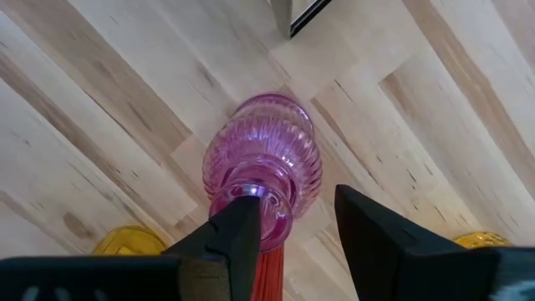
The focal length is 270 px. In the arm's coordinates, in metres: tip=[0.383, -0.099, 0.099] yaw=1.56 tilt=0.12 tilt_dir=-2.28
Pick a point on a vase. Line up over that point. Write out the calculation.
Vase: at (261, 170)
Where the gripper would land: (300, 186)
Error right in the picture ≈ -0.016 m
Error up in the picture ≈ 0.009 m
Picture right, in the arm's axes = (cos(yaw), sin(yaw)) = (cos(1.56), sin(1.56)) = (0.011, 1.000)
Picture up, in the arm's axes = (-sin(yaw), cos(yaw)) = (-1.000, 0.011)
Move = error right × picture right + error up × picture up = -0.016 × (0.011, 1.000) + 0.009 × (-1.000, 0.011) = (-0.009, -0.016) m
Target = tip + move = (0.383, -0.099) + (-0.009, -0.016) = (0.374, -0.115) m
Distance to move = √((-0.009)² + (-0.016)²) = 0.018 m
Lined up already (within 0.02 m)? 0.018 < 0.02, so yes
